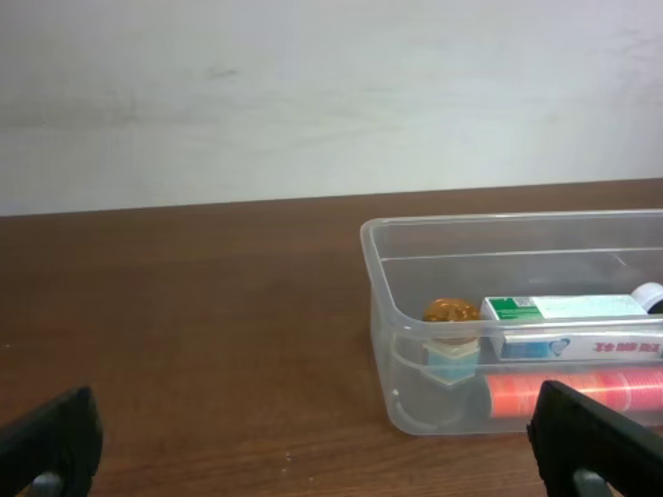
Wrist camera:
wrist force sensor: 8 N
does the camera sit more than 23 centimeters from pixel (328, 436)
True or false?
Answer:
true
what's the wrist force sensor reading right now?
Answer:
the wrist force sensor reads 8 N.
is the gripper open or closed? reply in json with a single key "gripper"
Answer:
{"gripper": "open"}
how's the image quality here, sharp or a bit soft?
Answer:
a bit soft
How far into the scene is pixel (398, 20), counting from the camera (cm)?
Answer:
54.2
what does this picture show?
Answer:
a clear plastic bin with a small white box, a pinkish-orange roll and a few other items sits on a brown wooden surface in front of a pale wall, with dark gripper fingers at the bottom edges.
